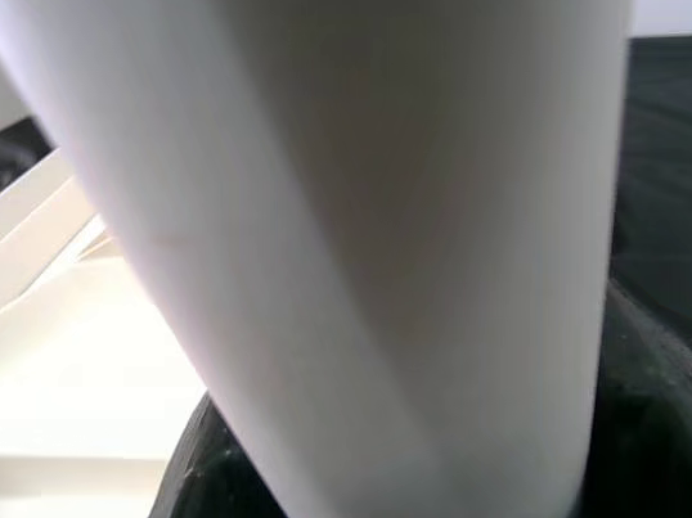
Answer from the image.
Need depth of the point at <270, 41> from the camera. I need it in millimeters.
39
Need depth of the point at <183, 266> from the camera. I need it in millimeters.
52
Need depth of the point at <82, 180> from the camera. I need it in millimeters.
50
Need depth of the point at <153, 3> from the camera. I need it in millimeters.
38
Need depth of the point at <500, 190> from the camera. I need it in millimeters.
47
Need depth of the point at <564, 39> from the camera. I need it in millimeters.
43
